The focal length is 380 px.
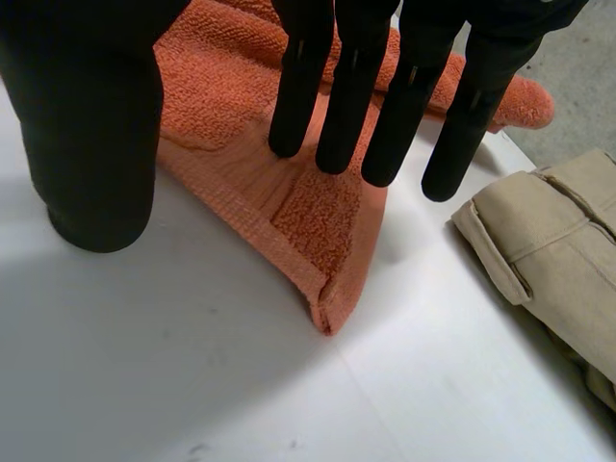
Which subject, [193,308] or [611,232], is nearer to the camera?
[193,308]

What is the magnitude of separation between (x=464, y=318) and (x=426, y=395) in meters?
0.052

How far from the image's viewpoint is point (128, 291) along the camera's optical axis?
0.404 ft

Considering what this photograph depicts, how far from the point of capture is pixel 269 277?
0.151 metres

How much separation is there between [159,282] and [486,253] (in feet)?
0.561

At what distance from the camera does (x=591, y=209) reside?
0.218 metres

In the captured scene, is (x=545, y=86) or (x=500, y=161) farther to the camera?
(x=545, y=86)

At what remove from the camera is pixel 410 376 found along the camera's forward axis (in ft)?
0.515

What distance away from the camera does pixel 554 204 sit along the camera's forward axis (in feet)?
0.706

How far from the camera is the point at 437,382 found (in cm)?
16.2

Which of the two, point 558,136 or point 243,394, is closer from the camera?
point 243,394

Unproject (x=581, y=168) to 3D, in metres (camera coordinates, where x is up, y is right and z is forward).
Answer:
(0.039, 0.181, 0.245)

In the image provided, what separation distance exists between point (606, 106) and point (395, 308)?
503 mm

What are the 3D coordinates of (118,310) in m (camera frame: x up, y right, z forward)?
(-0.026, -0.059, 0.119)

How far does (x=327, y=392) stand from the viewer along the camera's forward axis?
13.7 centimetres

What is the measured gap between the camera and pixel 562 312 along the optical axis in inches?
7.39

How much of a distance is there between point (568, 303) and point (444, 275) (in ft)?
0.198
